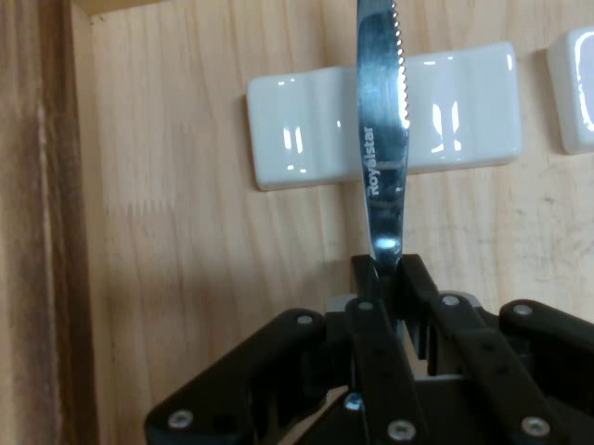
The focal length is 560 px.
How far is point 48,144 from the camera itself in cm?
13.9

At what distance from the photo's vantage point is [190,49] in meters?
0.247

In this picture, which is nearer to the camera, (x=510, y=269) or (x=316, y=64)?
(x=510, y=269)

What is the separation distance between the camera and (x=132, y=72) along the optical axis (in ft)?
0.822

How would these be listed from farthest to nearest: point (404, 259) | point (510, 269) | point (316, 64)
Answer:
point (316, 64) → point (510, 269) → point (404, 259)

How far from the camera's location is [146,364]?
23.5 cm

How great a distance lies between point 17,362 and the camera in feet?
0.430

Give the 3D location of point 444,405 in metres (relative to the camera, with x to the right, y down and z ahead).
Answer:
(0.028, 0.035, 0.108)

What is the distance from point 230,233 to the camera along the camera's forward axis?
0.774ft

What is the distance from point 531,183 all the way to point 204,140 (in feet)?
0.440

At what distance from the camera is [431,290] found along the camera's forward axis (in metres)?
0.163

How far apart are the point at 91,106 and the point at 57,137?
0.372 feet

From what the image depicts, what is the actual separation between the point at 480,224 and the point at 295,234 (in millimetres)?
73

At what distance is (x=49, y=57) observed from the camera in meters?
0.144

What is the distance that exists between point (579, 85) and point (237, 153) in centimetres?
13.4

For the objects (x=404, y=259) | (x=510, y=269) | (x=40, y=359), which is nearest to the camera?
(x=40, y=359)

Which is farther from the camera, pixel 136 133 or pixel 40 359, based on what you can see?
pixel 136 133

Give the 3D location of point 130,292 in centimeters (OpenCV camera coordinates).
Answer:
(-7.1, 3.0, 24.0)

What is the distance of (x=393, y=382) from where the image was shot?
0.107 m

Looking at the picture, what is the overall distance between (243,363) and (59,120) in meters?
0.078

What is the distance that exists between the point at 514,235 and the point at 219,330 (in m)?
0.124

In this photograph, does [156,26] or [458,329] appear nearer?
[458,329]

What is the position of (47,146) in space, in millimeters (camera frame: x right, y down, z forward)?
(-61, -18, 138)
